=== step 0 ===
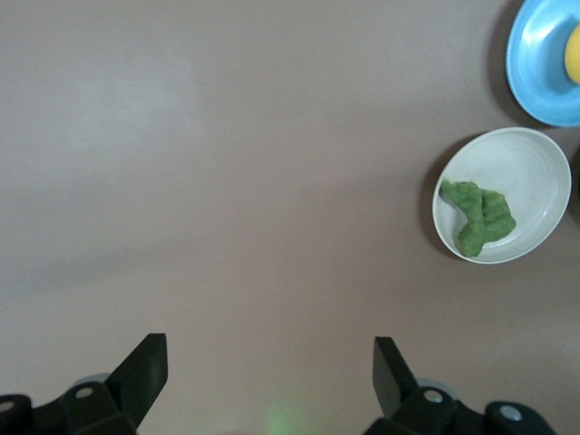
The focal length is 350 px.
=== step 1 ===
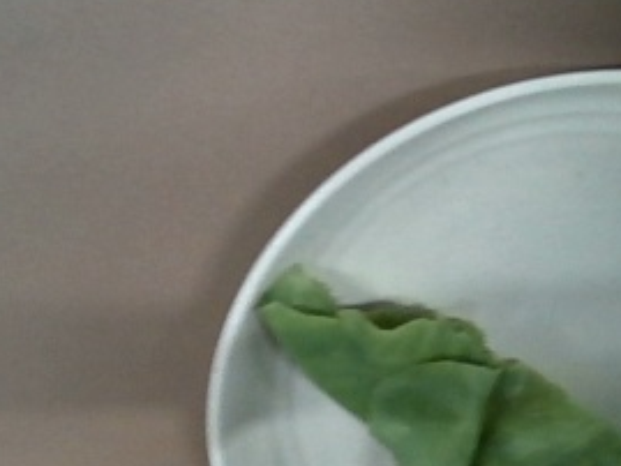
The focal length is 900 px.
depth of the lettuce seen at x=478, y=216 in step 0 0.491 m from the camera.
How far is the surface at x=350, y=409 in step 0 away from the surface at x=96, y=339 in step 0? ~0.451 m
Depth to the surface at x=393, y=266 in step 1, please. Estimated at 0.245 m.
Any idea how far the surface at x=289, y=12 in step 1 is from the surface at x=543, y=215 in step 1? 0.085 m
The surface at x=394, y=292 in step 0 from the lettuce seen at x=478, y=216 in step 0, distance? Straight line: 0.170 m.
